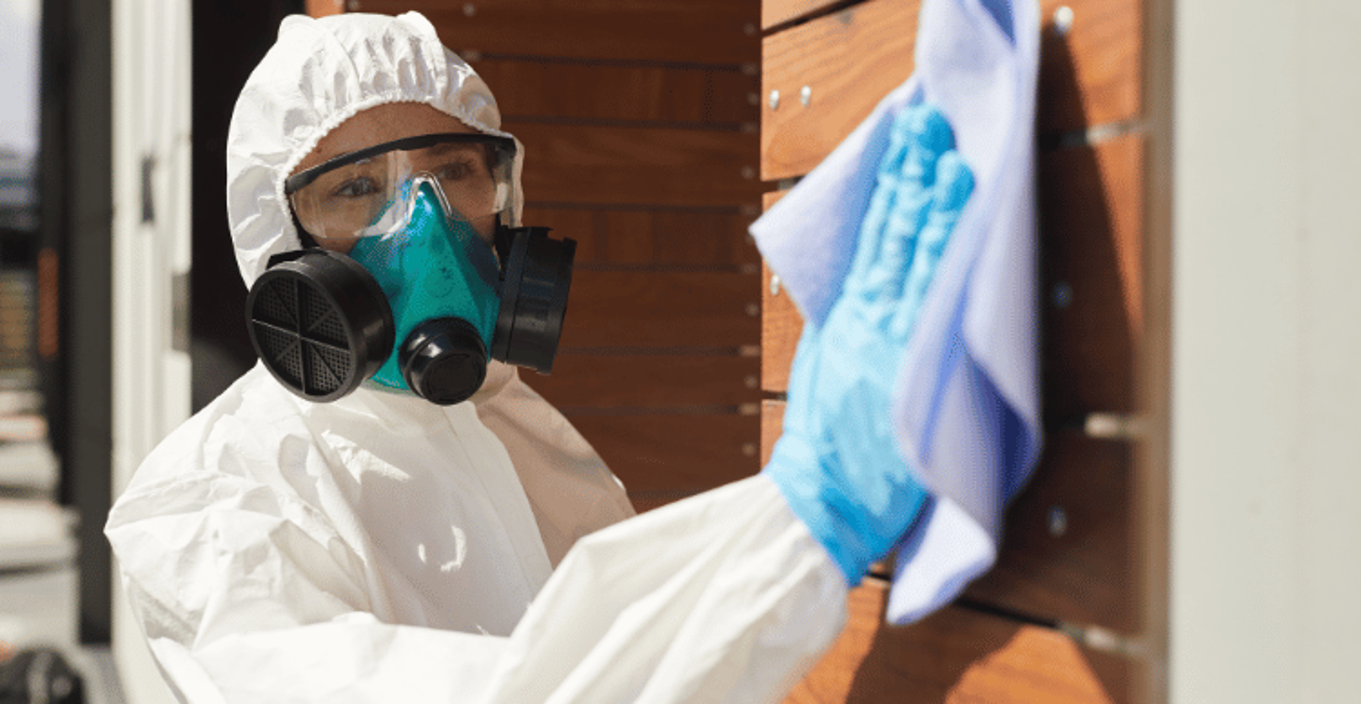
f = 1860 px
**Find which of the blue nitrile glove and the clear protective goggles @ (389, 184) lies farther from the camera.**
clear protective goggles

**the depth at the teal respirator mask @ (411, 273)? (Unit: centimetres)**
105.6

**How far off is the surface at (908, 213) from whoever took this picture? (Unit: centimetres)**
75.5

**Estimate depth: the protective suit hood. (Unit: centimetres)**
109.6

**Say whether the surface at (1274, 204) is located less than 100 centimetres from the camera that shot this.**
Yes.

